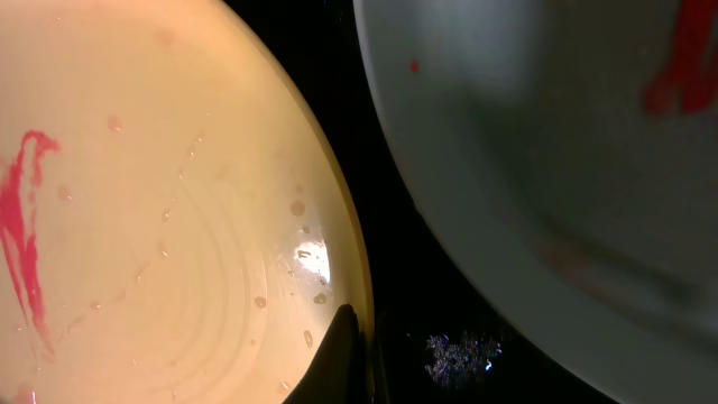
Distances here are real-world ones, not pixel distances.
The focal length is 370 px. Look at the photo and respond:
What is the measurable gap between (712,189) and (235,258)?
0.119 m

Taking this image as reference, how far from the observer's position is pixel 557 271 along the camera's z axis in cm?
8.7

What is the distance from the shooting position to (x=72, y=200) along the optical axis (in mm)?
113

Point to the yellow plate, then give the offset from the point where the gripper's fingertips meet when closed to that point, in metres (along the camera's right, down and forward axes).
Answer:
[168, 225], offset (-0.055, -0.028, 0.013)

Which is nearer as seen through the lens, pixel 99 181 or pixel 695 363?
pixel 695 363

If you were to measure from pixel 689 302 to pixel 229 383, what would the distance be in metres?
0.128

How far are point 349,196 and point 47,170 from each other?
0.097 metres

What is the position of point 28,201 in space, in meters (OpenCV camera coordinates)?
(-0.105, 0.000, 0.116)

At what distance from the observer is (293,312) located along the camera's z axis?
10.4 centimetres

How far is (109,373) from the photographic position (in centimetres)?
12.5

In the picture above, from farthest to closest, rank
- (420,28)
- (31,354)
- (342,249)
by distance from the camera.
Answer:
1. (31,354)
2. (342,249)
3. (420,28)

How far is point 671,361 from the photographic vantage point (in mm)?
90

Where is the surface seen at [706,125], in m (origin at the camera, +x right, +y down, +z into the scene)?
(0.076, -0.016, 0.078)

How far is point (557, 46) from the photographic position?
3.06 inches

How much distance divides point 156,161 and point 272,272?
46mm

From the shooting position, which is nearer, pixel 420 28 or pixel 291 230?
pixel 420 28

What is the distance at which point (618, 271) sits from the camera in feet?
0.289

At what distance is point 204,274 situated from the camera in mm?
109
